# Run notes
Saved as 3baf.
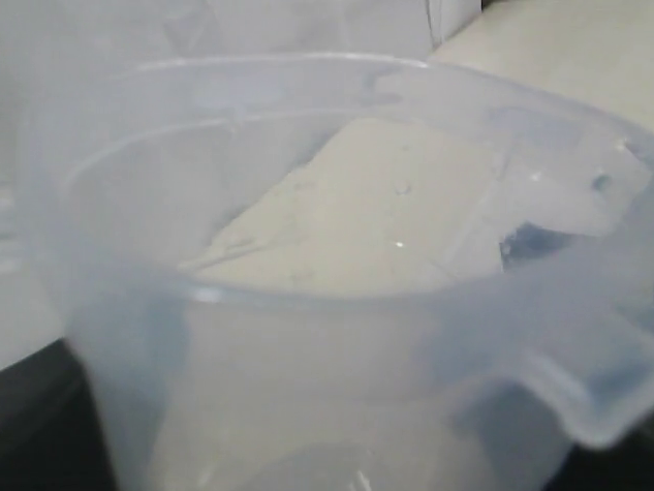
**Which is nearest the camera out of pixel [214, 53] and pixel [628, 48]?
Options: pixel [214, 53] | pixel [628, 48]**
pixel [214, 53]

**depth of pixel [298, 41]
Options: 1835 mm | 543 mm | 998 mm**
543 mm

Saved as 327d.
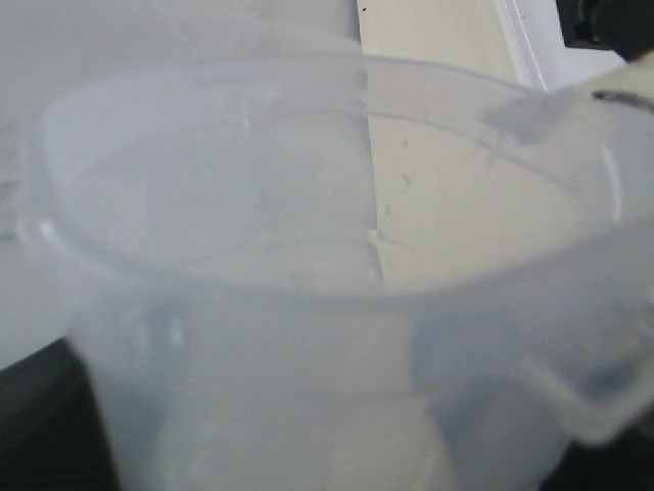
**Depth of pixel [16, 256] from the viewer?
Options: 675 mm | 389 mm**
389 mm

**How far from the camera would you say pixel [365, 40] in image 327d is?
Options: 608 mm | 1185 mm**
608 mm

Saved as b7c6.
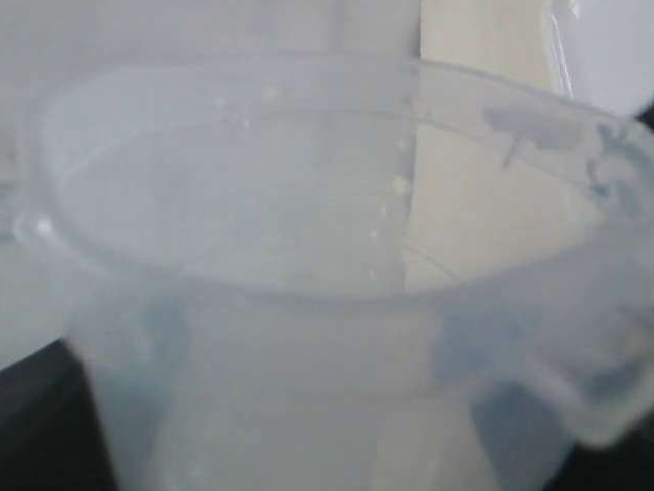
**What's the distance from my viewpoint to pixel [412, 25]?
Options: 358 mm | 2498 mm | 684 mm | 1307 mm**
684 mm

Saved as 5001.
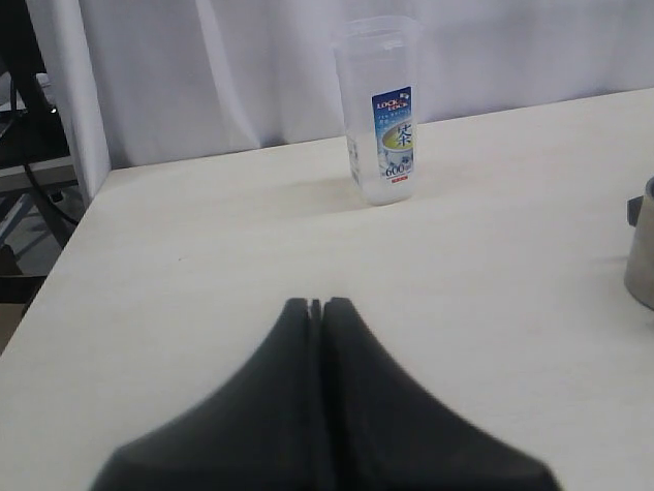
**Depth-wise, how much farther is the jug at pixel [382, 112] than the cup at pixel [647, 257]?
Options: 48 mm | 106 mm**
106 mm

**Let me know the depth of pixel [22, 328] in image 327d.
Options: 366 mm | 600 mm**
366 mm

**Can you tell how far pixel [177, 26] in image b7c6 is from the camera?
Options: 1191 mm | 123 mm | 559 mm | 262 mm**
559 mm

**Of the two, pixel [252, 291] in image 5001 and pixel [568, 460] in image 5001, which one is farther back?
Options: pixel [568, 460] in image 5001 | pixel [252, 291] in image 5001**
pixel [252, 291] in image 5001

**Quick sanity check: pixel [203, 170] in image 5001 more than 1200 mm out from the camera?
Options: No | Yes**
No

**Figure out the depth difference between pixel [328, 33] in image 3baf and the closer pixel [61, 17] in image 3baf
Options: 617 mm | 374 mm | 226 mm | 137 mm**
226 mm

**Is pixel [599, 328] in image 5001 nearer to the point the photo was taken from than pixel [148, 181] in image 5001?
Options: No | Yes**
Yes

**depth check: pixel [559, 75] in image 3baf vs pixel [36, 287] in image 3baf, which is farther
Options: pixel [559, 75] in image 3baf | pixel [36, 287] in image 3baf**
pixel [559, 75] in image 3baf

